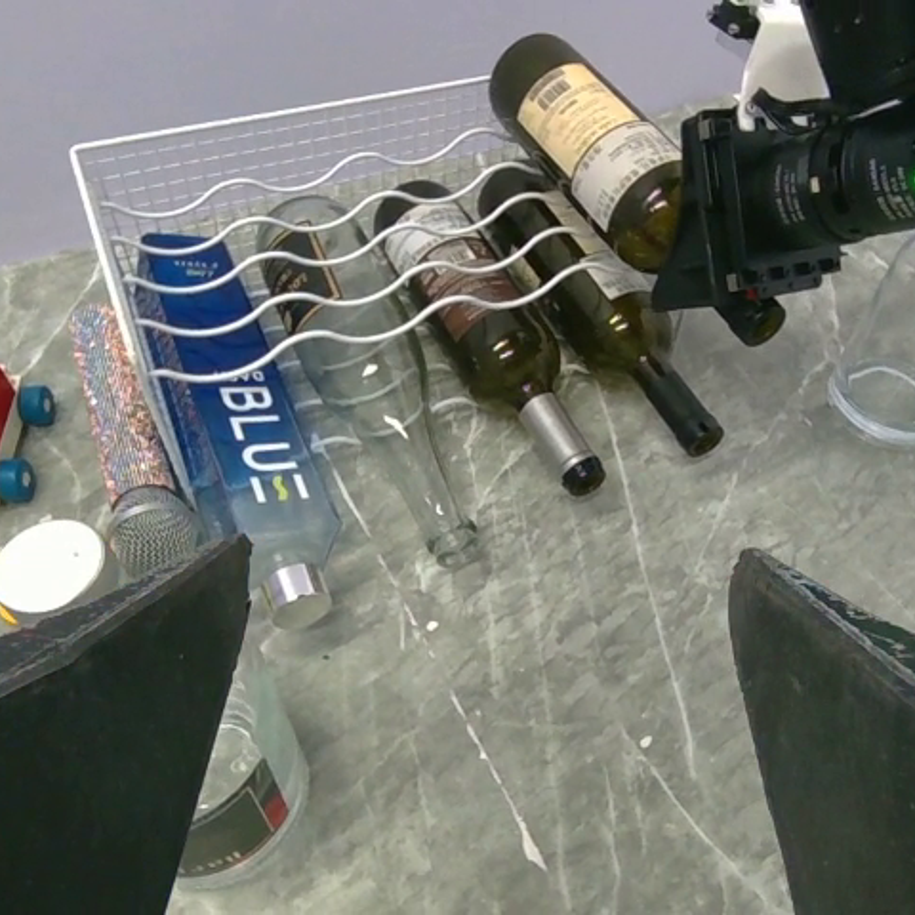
- Relative to my fingertips, how far to the side is the silver cap at <296, 589>? Report lengths in centimeters.
= 11.7 left
- Measure the gap from the fingertips to the blue bottle at <269, 487>. Report lengths in centimeters. Leave out the unit.
= 34.1
- fingers to the dark green wine bottle at <599, 147> how far
Report lengths in centimeters. Leave out the unit.
= 43.6
